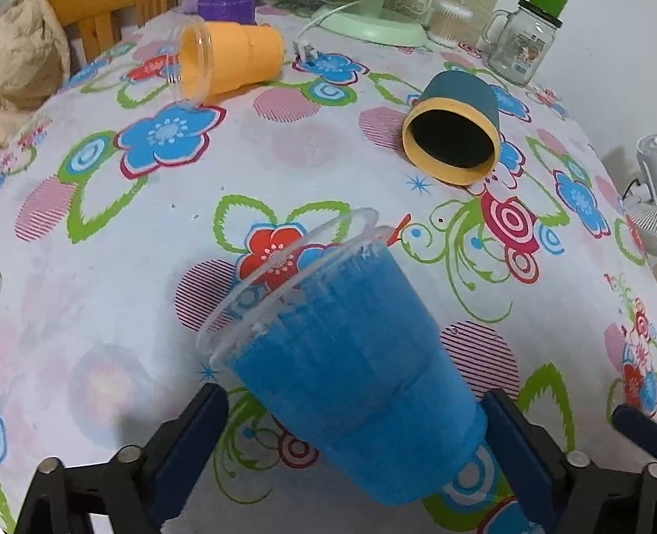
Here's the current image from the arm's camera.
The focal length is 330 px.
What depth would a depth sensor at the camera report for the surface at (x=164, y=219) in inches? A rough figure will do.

~7 inches

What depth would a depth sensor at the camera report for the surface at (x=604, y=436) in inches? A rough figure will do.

~5 inches

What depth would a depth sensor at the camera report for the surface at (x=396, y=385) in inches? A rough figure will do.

~3 inches

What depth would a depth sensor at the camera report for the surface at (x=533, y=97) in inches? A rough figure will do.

~15 inches

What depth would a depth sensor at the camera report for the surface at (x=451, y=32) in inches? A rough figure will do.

~16 inches

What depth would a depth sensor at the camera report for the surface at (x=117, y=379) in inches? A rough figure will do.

~5 inches

